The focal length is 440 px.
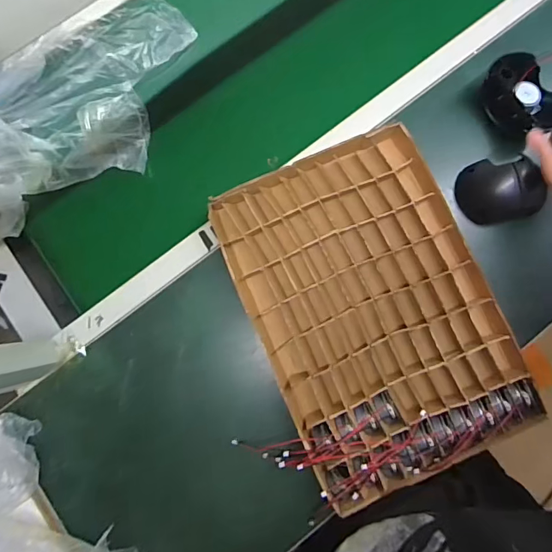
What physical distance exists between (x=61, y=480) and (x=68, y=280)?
298 mm

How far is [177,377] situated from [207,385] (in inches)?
1.81

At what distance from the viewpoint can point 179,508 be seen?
26.41 inches

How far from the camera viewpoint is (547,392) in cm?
91.8

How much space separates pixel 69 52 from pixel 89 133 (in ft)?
0.53

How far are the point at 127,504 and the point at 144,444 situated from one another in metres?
0.08

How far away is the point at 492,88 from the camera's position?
24.26 inches

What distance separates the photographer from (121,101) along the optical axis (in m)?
0.72

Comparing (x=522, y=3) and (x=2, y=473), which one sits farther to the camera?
(x=522, y=3)

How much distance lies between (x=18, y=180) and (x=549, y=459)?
1.16m

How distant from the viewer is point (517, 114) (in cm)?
60.5

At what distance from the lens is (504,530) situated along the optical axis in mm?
332

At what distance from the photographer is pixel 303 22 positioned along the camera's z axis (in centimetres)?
75.8

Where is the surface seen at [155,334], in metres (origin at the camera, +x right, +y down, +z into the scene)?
(-0.177, 0.082, 0.694)

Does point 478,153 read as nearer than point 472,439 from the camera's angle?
No

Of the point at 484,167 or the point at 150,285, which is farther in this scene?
the point at 150,285

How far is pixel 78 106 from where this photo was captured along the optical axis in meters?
0.73

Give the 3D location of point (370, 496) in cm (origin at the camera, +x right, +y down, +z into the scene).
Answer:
(12.6, 27.9, 59.6)

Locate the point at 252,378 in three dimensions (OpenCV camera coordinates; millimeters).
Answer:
(-32, 150, 702)

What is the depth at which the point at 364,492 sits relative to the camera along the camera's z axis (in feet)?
1.95

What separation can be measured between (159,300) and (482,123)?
1.899 feet
